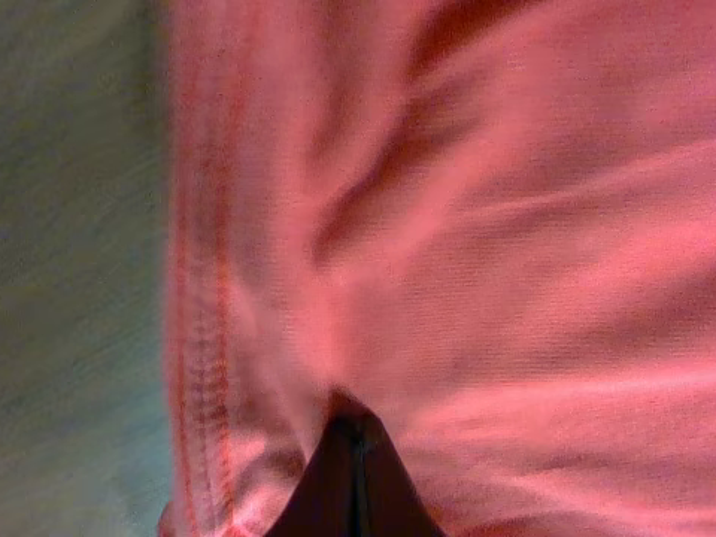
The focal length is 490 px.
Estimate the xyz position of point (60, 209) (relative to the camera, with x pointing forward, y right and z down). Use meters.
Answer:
(0.080, -0.050, -0.010)

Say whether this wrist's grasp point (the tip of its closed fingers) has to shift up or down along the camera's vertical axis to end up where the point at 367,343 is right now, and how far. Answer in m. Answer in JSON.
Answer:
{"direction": "up", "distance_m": 0.020}

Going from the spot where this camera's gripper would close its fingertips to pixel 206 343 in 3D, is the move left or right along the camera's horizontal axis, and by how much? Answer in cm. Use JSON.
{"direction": "left", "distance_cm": 2.8}

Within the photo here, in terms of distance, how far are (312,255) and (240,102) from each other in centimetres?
2.7

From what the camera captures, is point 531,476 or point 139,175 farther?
point 531,476

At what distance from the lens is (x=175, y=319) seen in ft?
0.292

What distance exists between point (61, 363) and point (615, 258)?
10.4 cm

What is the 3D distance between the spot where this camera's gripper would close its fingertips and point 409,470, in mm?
14

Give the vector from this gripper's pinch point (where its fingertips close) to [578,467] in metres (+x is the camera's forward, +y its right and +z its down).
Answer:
(0.003, 0.046, 0.007)

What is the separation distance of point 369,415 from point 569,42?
7.0 centimetres

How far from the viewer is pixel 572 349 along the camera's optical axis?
0.086m

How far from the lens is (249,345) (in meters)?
0.089

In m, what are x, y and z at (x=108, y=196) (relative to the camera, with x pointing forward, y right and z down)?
(0.079, -0.041, -0.012)

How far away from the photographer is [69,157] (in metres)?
0.077

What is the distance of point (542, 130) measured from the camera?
7.4 cm

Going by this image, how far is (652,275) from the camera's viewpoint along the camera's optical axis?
0.082 m

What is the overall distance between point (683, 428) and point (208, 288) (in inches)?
3.76

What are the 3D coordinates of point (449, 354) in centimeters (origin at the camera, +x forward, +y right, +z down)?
(8.8, 1.7, 1.6)

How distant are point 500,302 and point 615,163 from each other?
28 mm

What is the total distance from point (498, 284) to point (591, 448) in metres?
0.043

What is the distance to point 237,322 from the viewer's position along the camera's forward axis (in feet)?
0.287

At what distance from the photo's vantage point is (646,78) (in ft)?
0.229

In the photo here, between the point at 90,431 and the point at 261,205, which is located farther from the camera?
the point at 90,431

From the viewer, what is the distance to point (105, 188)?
0.259 ft

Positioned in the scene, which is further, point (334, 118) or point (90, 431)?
point (90, 431)
